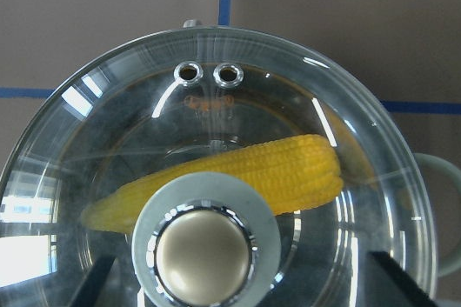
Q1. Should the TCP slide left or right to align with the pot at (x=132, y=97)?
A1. left

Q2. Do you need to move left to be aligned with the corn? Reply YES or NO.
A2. NO

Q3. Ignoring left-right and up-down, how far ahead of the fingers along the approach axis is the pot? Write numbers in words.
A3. four inches

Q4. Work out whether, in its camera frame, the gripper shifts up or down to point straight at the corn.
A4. up

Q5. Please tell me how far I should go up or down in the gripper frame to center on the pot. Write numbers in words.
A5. two inches up

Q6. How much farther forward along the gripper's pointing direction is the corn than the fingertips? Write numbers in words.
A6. four inches

